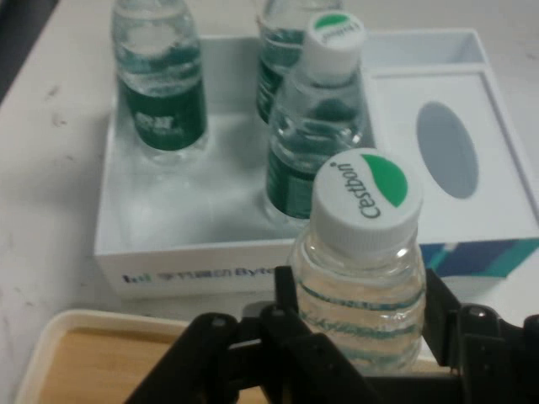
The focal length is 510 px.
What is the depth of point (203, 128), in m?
0.430
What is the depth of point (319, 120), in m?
0.307
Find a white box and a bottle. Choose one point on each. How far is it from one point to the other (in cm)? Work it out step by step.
White box: pixel (186, 231), depth ≈ 41.6 cm
Bottle: pixel (154, 33), depth ≈ 33.0 cm
Offset across the image ≈ 13.3 cm
Depth offset = 41.6 - 33.0 = 8.6 cm
Total distance = √(offset across the image² + depth offset²) = √(13.3² + 8.6²) = 15.8 cm
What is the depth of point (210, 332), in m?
0.125
